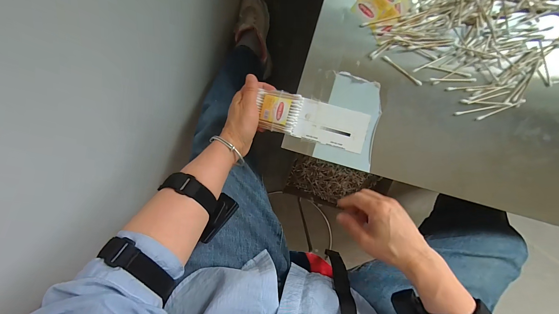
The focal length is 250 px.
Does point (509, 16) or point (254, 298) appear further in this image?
point (509, 16)

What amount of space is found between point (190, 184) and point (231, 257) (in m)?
0.14

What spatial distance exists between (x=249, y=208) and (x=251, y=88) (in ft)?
0.64

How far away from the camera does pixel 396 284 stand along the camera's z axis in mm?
405

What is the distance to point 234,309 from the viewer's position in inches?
12.39

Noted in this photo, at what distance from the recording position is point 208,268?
364 millimetres

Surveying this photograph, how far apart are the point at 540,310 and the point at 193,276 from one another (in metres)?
1.25

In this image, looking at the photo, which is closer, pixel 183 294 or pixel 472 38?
pixel 183 294

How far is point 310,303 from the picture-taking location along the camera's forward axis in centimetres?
34.0

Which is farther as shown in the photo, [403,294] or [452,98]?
[452,98]

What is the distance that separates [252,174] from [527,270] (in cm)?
112.3

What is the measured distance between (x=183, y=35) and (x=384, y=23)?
0.66m

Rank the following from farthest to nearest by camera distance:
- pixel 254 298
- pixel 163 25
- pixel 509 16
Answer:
pixel 163 25 > pixel 509 16 > pixel 254 298

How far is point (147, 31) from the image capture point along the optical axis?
2.411 ft

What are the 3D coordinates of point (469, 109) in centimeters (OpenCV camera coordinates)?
(29.3, -7.3, 39.2)

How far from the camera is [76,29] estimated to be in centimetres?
55.1

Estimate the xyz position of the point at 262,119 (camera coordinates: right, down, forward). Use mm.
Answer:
(-26, -59, 402)

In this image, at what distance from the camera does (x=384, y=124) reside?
400 millimetres

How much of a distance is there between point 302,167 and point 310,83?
48.8 cm

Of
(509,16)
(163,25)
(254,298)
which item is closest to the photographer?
(254,298)

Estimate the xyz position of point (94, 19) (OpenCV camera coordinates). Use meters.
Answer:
(-0.435, -0.323, 0.598)

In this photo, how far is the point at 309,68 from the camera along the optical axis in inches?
15.64

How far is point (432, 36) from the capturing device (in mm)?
383
